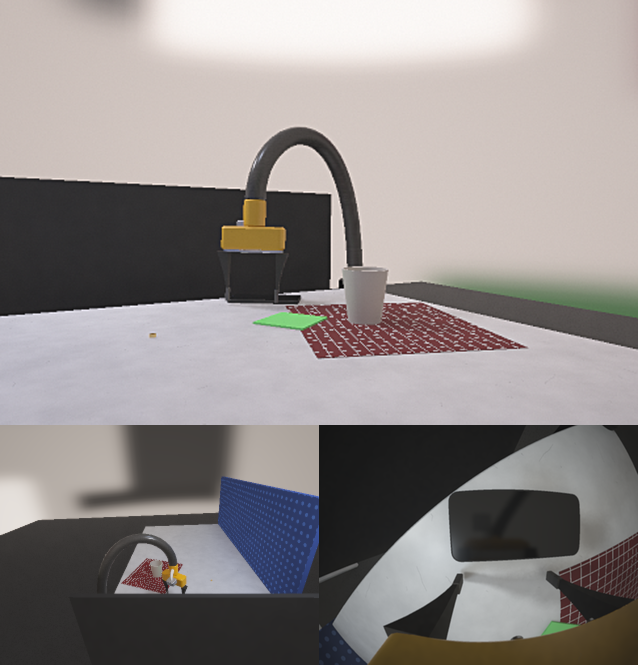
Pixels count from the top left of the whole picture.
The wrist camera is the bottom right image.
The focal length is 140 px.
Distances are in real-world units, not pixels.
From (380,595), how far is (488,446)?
0.519 meters

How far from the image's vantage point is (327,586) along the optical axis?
103.7 cm

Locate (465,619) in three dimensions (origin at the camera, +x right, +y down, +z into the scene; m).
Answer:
(-0.018, 0.100, 0.169)

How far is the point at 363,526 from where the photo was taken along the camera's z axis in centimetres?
31.2

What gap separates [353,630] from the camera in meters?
0.193

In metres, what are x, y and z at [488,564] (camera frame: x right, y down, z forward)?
(0.012, 0.022, 0.156)

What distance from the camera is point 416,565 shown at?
0.158m

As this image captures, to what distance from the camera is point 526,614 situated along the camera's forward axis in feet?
0.545

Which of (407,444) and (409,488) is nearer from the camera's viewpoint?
(407,444)

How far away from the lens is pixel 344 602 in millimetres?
1048

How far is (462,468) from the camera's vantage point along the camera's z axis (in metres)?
0.458

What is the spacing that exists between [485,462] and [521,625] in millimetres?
604

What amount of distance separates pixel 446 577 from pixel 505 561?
7.2 cm

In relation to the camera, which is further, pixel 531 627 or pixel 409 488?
pixel 409 488

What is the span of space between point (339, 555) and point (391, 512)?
0.247 m

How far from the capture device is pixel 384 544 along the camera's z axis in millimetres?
579

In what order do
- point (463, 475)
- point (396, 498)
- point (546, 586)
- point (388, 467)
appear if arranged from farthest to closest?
1. point (463, 475)
2. point (396, 498)
3. point (388, 467)
4. point (546, 586)
